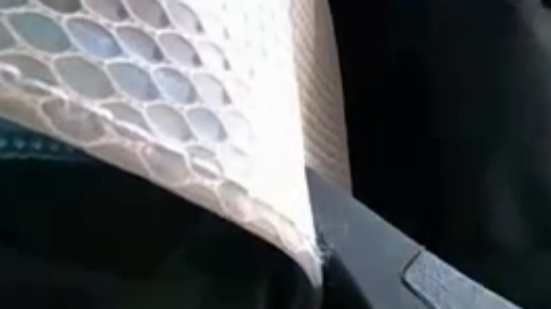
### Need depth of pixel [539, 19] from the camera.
About 19.3 cm

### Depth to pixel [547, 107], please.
About 19.0 cm

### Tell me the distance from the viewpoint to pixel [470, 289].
About 7.0 cm

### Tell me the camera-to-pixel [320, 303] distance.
About 7.6 cm

